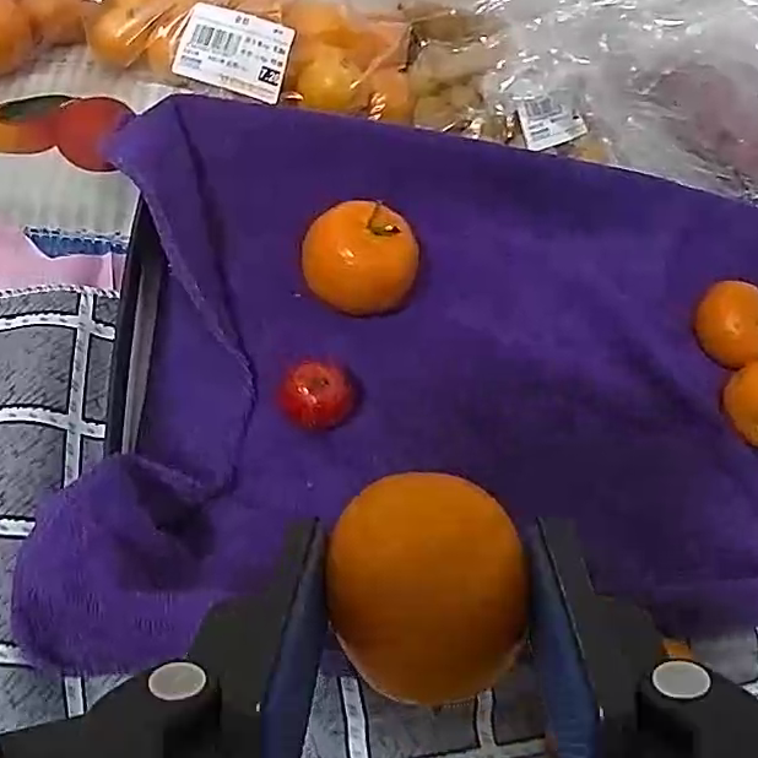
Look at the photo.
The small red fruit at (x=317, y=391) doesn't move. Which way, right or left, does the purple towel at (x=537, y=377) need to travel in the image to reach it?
left
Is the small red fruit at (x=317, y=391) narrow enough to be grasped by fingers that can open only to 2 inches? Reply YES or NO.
YES
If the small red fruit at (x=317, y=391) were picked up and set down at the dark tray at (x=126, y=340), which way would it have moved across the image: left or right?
left
